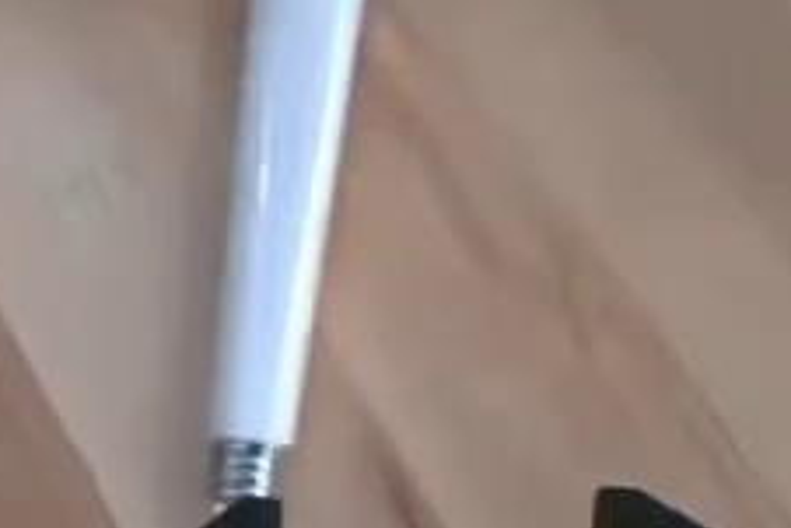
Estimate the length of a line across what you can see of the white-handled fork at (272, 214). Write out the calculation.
Real span ≈ 1.6 cm
Edge pixels: (230, 210), (327, 220)
Span in the image = √((327 - 230)² + (220 - 210)²) = 98 px
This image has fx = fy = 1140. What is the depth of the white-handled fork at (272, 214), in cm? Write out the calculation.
Depth = focal length · real span / span in the image = 1140 · 1.6 / 98 = 18.6 cm
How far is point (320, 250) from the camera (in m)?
0.186
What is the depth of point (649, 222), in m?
0.183
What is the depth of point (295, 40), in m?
0.188
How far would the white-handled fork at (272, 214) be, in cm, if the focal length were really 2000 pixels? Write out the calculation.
Depth = focal length · real span / span in the image = 2000 · 1.6 / 98 = 32.7 cm
